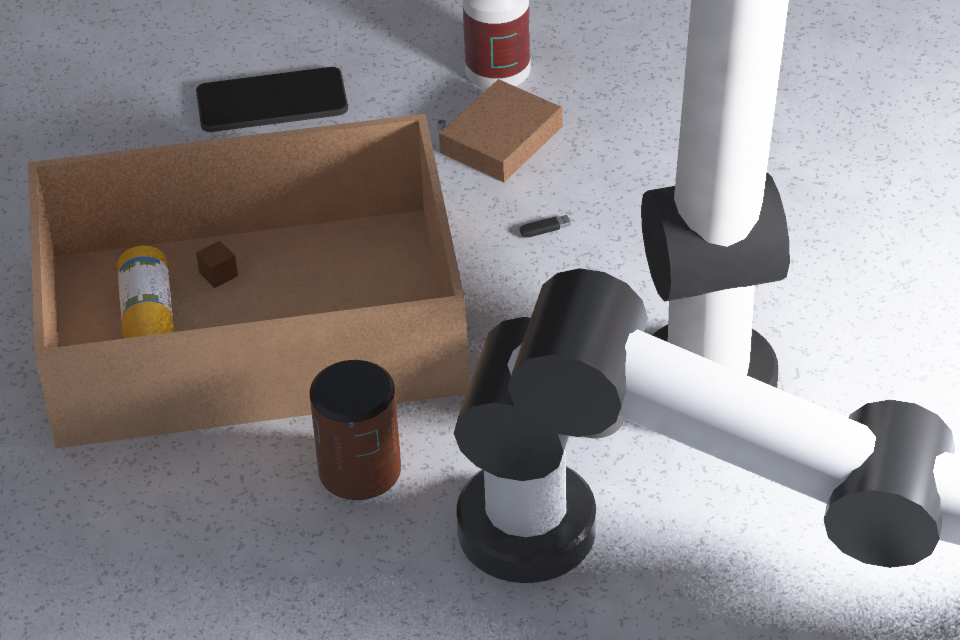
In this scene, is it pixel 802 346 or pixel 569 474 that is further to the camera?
pixel 802 346

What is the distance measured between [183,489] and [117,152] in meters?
0.350

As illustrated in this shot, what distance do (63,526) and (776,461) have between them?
64.4 cm

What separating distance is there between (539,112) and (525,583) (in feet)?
1.930

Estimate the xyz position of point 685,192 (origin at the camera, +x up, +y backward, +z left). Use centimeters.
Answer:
(10.6, -209.4, -17.1)

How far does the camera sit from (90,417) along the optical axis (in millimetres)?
2256

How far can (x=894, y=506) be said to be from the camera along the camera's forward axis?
197.0 cm

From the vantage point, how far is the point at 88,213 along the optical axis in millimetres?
2421

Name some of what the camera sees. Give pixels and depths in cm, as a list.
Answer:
- bottle (144, 292): 234.5 cm
- phone (271, 99): 260.3 cm

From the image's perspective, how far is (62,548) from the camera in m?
2.194

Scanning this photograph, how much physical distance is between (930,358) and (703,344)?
247 millimetres

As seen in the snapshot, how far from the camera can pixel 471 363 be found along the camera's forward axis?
2.337 metres

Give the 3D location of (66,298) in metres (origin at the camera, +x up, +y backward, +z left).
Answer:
(0.021, -2.411, 0.397)

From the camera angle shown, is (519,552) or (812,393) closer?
(519,552)

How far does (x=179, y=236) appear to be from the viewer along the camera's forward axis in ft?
8.069

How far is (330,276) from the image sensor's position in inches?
95.33

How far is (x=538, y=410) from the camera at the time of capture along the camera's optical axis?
200.1 cm

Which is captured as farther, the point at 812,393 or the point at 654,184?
the point at 654,184
